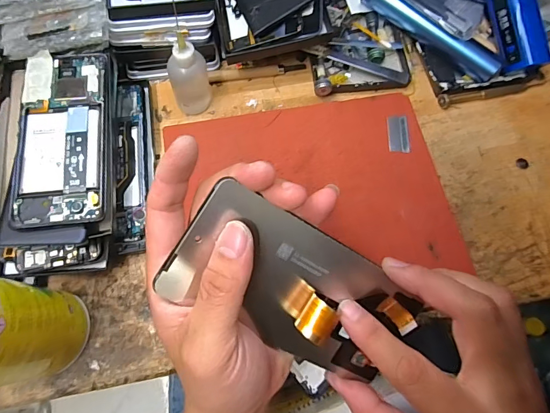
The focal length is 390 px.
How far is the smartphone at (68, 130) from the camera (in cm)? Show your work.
Edges: (68, 54), (54, 227)
Actual size across the view ≈ 14.6 cm
Size in the image = √((68 - 54)² + (227 - 54)²) = 174 px
Depth = focal length · actual size / size in the image = 390 · 14.6 / 174 = 32.7 cm
